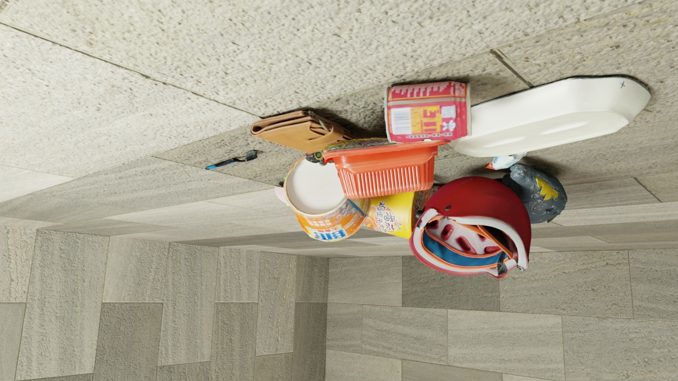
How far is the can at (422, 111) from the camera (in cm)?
55.6
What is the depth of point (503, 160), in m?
0.786
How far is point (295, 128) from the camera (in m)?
0.685
